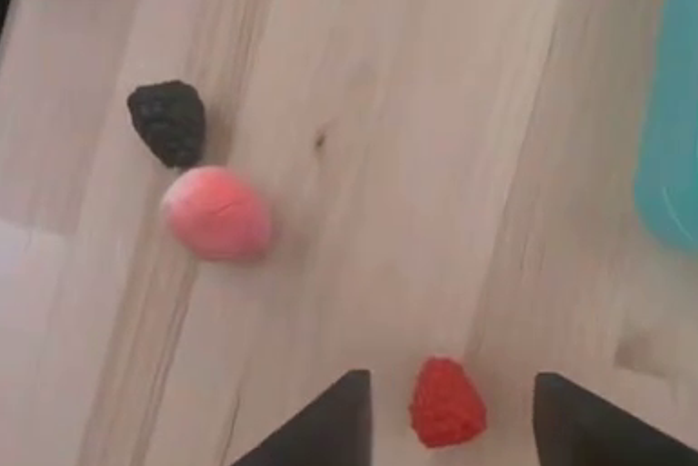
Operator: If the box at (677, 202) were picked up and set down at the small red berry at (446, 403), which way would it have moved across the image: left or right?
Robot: left
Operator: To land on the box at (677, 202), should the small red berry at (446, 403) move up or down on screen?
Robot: up
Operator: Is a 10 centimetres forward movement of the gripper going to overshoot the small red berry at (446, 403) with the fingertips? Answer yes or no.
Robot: Yes
